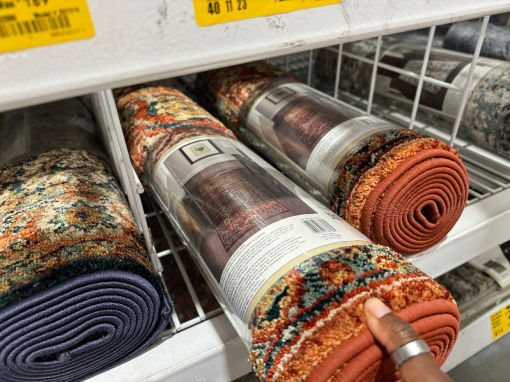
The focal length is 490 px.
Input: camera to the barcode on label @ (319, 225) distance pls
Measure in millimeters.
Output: That's 388 millimeters.
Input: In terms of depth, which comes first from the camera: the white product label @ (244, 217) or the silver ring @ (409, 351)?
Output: Looks like the silver ring.
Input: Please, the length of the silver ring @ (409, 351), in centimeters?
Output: Best guess, 2.3 centimeters.
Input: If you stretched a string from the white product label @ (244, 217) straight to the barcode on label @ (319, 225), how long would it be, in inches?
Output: Estimated: 2.5 inches.
